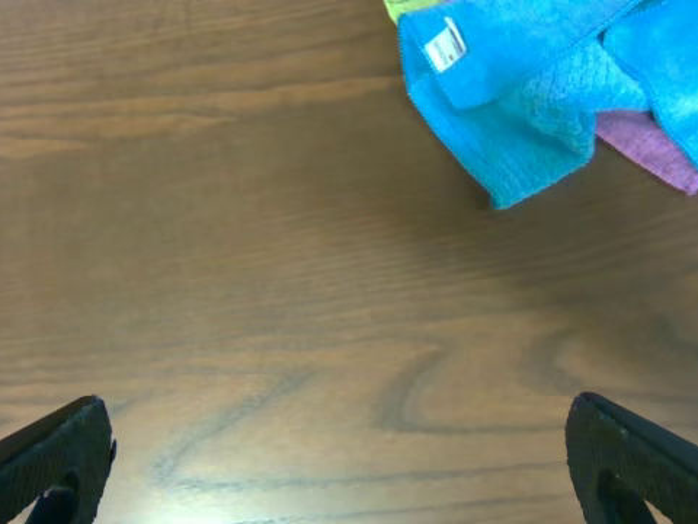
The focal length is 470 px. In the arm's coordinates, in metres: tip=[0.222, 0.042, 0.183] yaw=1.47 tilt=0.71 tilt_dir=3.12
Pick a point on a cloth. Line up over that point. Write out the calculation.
Cloth: pixel (631, 131)
Where the gripper would land: (354, 408)
Gap right in the image ≈ 0.183 m
Gap up in the image ≈ 0.172 m
Image right, in the arm's axes = (cos(yaw), sin(yaw)) = (cos(1.47), sin(1.47)) = (0.101, 0.995)
Image up, in the arm's axes = (-sin(yaw), cos(yaw)) = (-0.995, 0.101)
Move = gap right · image right + gap up · image up = 0.183 · (0.101, 0.995) + 0.172 · (-0.995, 0.101) = (-0.153, 0.199) m
Target = tip + move = (0.222, 0.042) + (-0.153, 0.199) = (0.069, 0.241) m
Length of the move = √((-0.153)² + 0.199²) = 0.251 m
Lined up before the move (within 0.02 m)? 0.251 ≥ 0.02, so no
